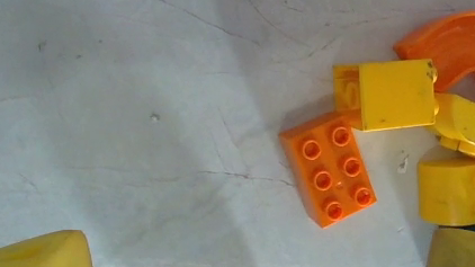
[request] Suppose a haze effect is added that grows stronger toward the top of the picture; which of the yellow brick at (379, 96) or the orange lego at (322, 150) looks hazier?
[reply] the yellow brick
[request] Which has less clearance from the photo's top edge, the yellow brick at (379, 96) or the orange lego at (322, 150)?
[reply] the yellow brick
